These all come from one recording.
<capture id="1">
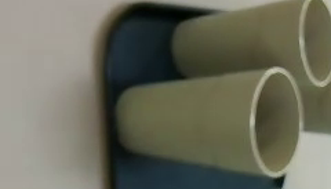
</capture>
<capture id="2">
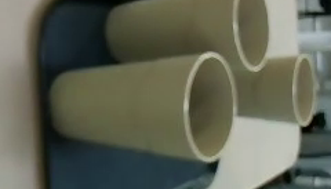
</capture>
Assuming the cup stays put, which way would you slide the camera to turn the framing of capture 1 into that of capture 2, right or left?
right
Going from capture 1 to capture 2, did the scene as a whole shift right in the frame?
no
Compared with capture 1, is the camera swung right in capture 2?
yes
